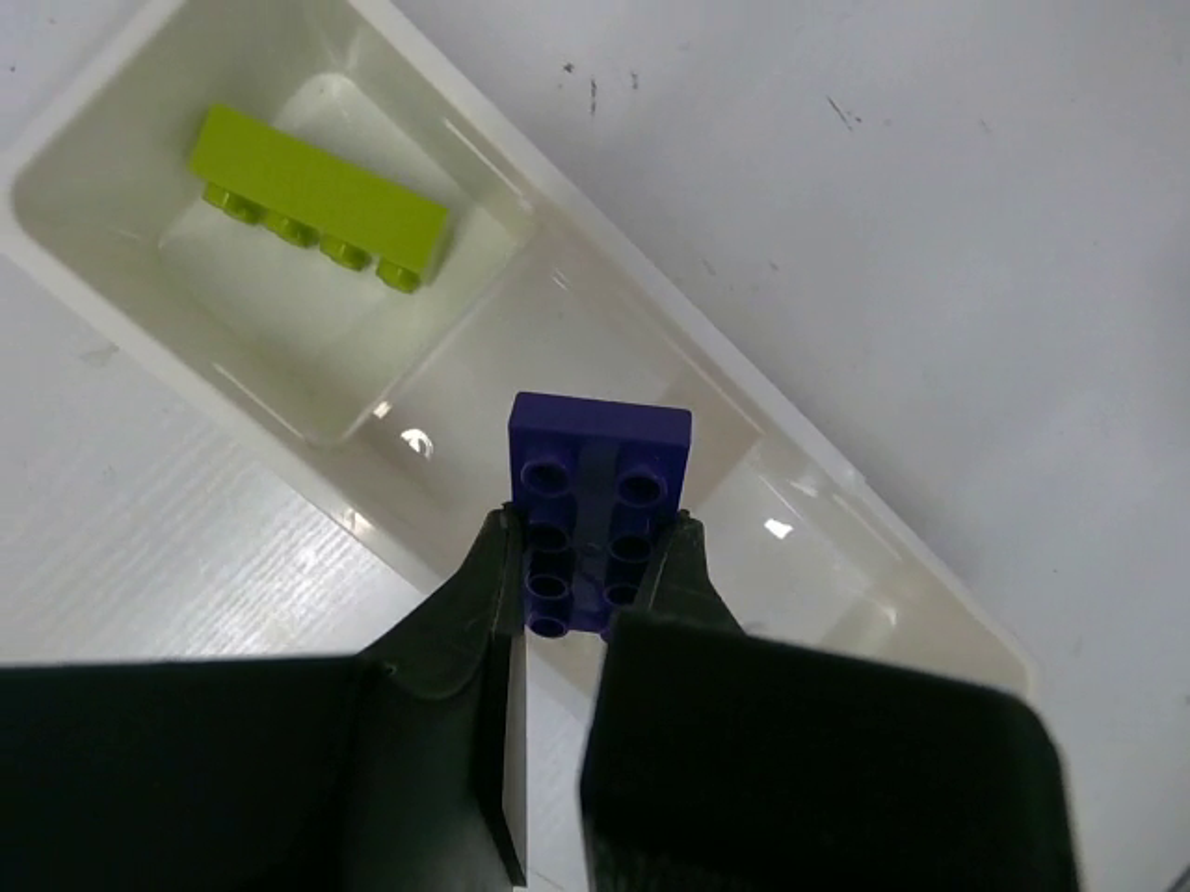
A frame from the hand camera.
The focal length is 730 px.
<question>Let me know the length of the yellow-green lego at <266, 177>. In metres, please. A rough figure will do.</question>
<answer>Approx. 0.07 m.</answer>
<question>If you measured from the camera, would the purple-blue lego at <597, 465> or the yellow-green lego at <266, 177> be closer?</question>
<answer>The purple-blue lego.</answer>
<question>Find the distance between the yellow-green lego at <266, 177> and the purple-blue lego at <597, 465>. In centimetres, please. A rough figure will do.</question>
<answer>Approx. 12 cm.</answer>
